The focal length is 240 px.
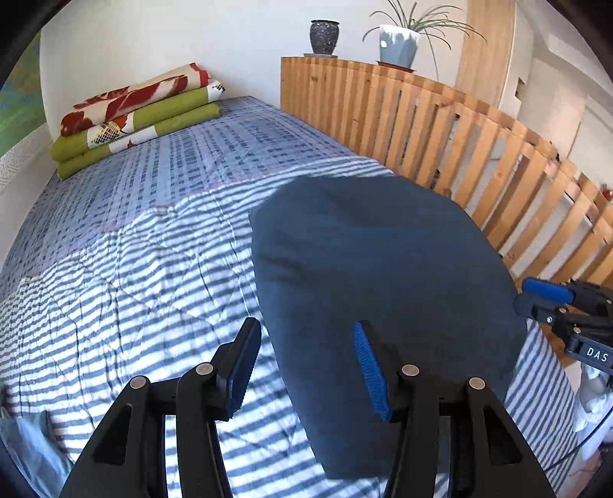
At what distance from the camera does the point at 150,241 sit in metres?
0.40

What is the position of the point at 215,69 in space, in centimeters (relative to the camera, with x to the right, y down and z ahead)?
(-52.9, -109.3, 95.8)

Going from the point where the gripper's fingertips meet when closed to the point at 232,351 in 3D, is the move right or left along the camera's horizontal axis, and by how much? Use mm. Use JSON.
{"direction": "left", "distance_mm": 29}

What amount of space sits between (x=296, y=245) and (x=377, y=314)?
108mm

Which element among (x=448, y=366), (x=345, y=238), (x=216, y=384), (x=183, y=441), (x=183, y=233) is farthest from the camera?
(x=183, y=233)

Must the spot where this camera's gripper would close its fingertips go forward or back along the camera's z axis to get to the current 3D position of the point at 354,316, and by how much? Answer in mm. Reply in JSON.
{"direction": "forward", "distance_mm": 69}

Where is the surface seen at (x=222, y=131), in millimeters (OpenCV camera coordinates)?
(-332, -502, 791)

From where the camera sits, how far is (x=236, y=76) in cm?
104.5

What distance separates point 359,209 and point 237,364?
237 mm

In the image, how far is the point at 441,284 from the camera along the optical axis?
21.6cm

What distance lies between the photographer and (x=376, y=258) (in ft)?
0.77

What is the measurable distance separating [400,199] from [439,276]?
0.12 m

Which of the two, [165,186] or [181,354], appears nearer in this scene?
[181,354]

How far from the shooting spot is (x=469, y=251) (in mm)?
238

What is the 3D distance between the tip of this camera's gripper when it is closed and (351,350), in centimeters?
7.3

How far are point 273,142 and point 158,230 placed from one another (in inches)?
18.80

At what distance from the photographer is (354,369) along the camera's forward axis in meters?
0.17

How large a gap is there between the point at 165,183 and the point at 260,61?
3.482ft

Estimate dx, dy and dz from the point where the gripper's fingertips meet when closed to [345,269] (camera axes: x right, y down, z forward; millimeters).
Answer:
(38, -25, 98)

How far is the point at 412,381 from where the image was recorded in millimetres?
66

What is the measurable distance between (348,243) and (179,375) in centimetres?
27.4

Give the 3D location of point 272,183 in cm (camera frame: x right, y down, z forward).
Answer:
(-8.4, -18.1, 54.2)

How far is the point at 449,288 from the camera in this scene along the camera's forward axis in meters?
0.21

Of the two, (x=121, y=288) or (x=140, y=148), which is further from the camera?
(x=140, y=148)

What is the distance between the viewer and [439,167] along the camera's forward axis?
506 millimetres

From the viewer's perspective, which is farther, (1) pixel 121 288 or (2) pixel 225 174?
(2) pixel 225 174

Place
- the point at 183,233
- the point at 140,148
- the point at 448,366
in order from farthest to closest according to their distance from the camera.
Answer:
the point at 140,148
the point at 183,233
the point at 448,366
